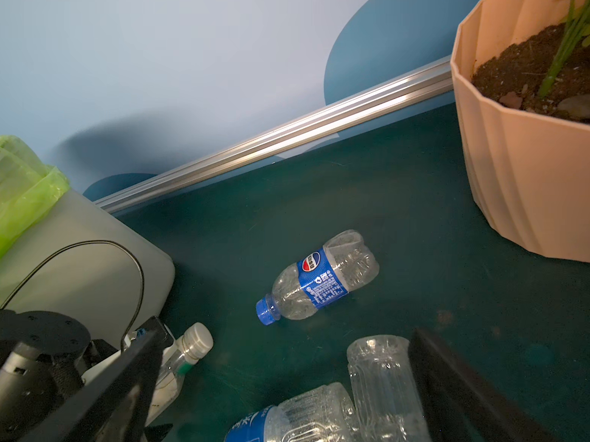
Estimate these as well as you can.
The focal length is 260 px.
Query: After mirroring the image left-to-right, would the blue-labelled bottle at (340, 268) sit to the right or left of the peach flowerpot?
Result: right
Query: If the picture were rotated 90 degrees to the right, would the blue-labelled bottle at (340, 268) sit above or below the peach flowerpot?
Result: above
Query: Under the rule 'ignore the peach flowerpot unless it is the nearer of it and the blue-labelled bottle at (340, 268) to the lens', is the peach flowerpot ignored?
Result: no
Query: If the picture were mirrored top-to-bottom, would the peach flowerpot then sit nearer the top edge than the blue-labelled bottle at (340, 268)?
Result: no
